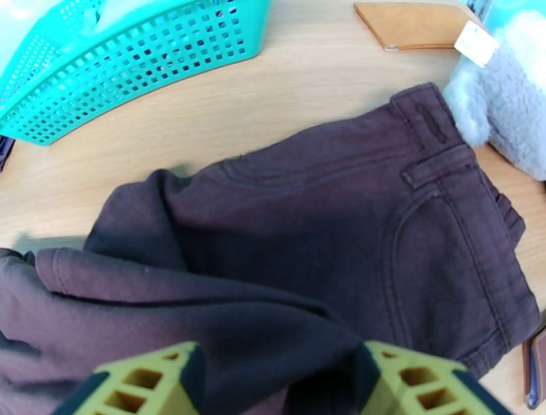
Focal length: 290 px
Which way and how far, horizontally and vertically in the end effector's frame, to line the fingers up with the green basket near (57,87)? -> 0.192 m left; 0.106 m up
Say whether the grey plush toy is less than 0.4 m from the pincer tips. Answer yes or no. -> yes
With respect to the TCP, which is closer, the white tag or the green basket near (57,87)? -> white tag
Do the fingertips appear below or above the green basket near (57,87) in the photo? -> below
